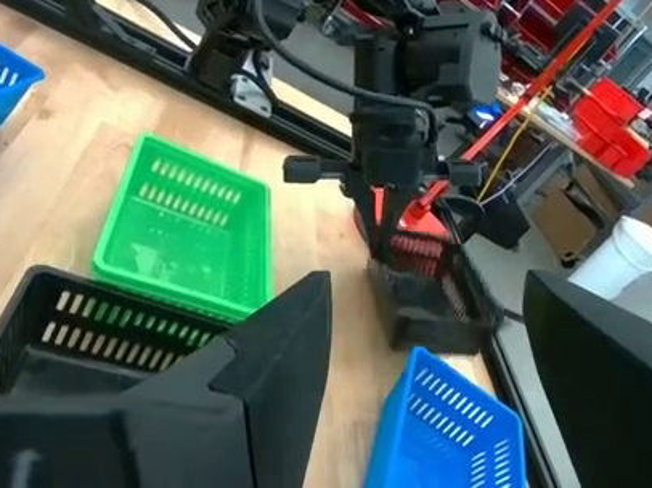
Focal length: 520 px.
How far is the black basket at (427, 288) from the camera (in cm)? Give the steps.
Actual span ≈ 13.0 cm
Opposite edges: (413, 233), (446, 352)
Span in pixels = √((446 - 413)² + (352 - 233)²) = 123 px
Distance = focal length · actual span / span in pixels = 520 · 13.0 / 123 = 55.0 cm
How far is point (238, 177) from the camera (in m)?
0.433
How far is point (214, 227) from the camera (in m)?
0.447
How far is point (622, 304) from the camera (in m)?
3.471
